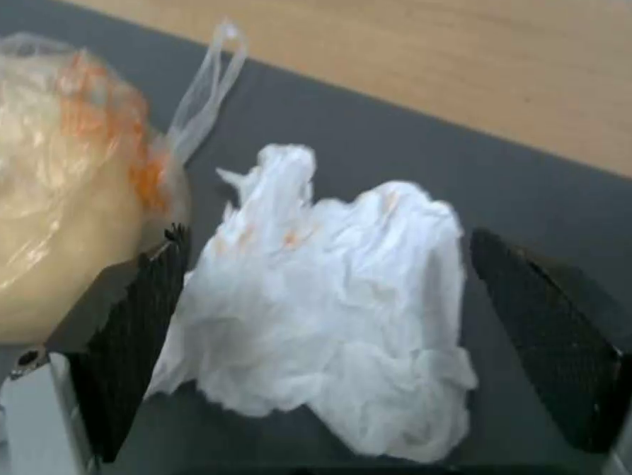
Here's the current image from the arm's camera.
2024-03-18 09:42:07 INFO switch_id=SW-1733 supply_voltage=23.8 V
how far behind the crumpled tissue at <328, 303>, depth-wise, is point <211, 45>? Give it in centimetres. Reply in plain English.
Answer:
Just about 8.1 cm.
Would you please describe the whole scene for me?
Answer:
A crumpled white tissue with a few small orange-brown marks lies on a dark grey surface, between two black gripper fingers. To the left is a clear plastic bag with orange printing and something pale yellow inside. A strip of light wood-coloured surface runs along the top.
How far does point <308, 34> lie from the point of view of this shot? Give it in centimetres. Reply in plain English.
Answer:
It's roughly 23.2 cm from the lens.
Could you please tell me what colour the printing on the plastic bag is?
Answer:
Orange.
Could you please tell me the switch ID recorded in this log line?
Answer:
The switch ID recorded is SW-1733.
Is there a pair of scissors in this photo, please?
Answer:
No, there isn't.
